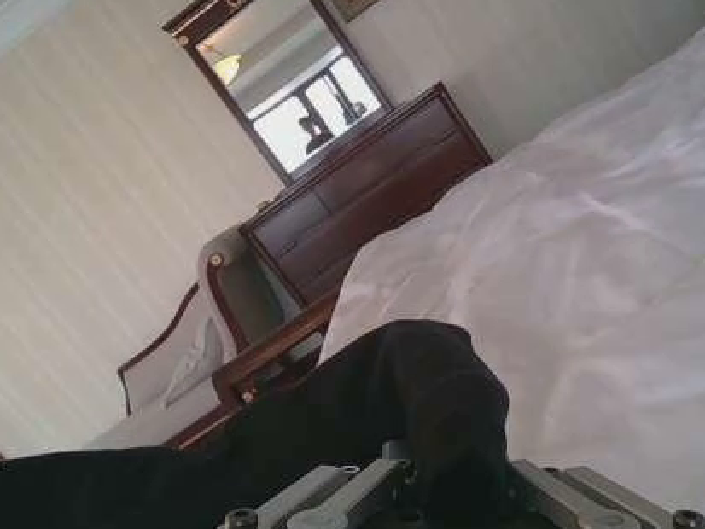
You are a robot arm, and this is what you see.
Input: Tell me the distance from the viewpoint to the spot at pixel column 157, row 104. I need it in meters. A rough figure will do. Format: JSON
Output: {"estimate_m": 3.6}
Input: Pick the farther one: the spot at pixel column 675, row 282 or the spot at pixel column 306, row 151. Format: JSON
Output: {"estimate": "spot at pixel column 306, row 151"}
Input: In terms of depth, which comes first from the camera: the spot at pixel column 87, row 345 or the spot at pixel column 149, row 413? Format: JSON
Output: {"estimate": "spot at pixel column 149, row 413"}
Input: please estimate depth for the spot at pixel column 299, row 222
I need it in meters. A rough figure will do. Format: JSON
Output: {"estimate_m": 3.2}
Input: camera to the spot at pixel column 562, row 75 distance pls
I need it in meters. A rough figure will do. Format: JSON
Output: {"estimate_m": 3.4}
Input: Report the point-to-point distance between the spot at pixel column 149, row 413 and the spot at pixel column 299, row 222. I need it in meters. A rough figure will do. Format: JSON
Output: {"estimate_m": 1.2}
